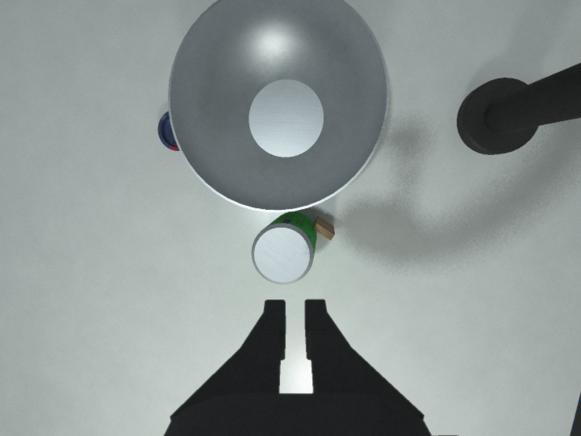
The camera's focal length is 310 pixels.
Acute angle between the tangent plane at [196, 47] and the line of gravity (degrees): 10°
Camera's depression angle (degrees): 81°
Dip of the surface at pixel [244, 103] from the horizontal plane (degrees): 33°
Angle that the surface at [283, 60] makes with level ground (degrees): 35°
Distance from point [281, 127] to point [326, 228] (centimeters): 16 cm
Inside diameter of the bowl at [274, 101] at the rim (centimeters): 23 cm
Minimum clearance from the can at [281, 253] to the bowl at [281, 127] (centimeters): 1 cm
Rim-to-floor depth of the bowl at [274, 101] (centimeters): 10 cm
